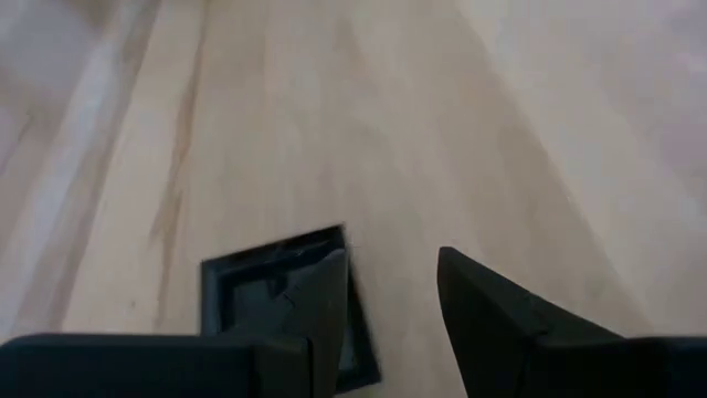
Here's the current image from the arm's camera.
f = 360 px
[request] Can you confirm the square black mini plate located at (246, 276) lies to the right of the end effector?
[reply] Nope.
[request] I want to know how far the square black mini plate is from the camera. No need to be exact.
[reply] 15 centimetres.
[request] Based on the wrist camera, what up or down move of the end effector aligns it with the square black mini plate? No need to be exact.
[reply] Down 3 centimetres.
